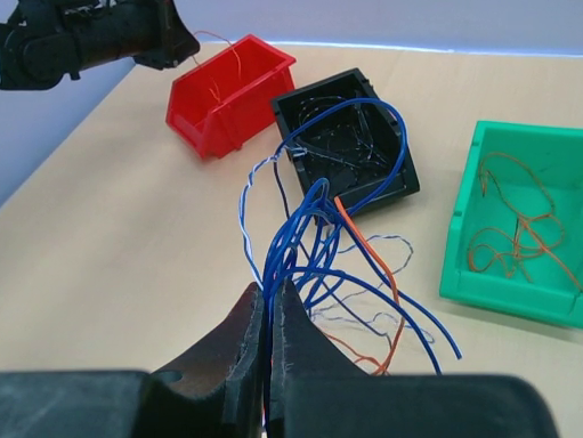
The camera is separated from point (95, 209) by 64 cm.
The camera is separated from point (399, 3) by 66 cm.
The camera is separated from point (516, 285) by 38 cm.
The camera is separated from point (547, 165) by 46 cm.
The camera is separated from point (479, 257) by 45 cm.
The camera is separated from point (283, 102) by 56 cm.
